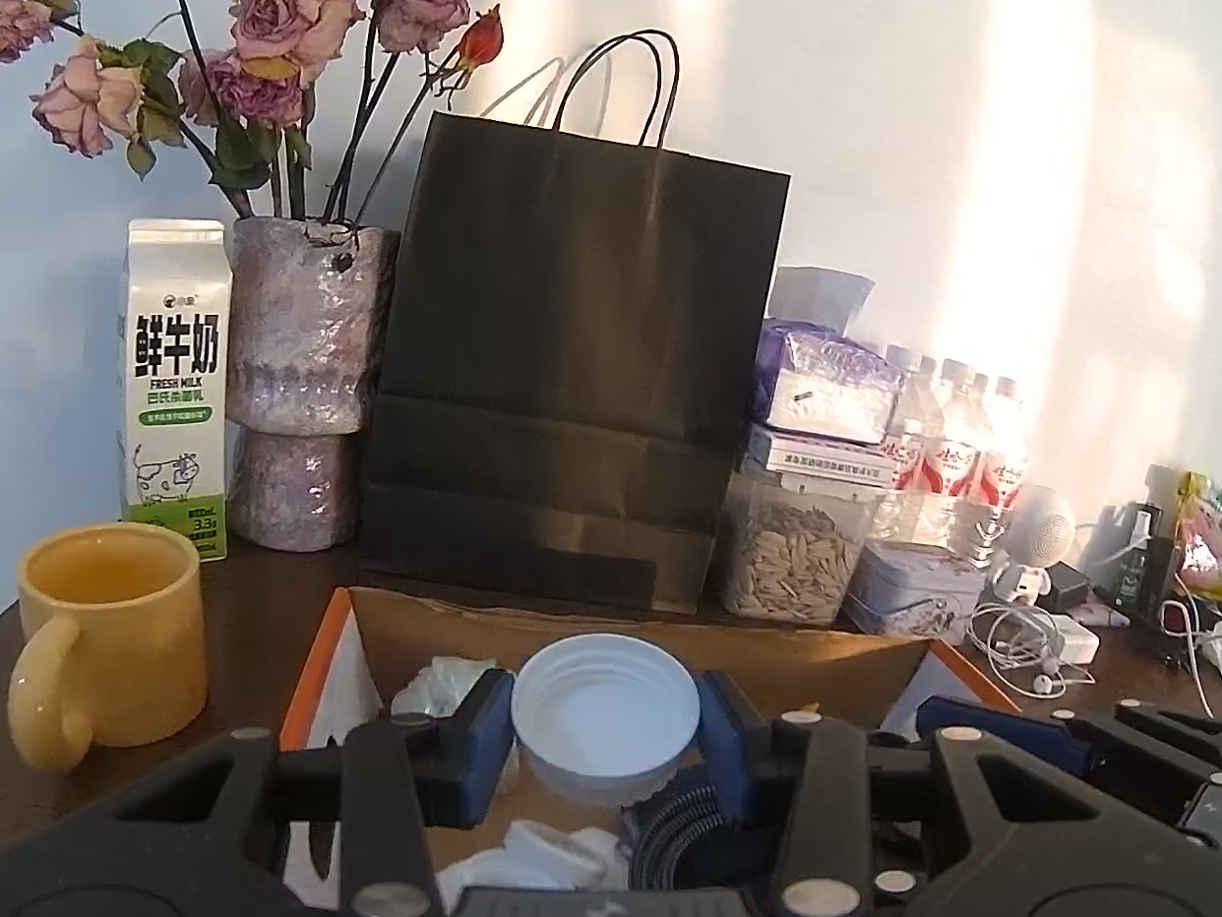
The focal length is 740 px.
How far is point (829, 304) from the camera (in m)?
0.50
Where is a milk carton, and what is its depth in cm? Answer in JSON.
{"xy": [178, 270], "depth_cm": 39.4}
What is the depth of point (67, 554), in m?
0.30
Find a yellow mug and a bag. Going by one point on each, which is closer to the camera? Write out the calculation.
Yellow mug: at (107, 669), depth ≈ 25.7 cm
Bag: at (577, 305), depth ≈ 48.5 cm
Compare the depths: 25.7 < 48.5
Closer to the camera: yellow mug
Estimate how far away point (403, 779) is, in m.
0.08
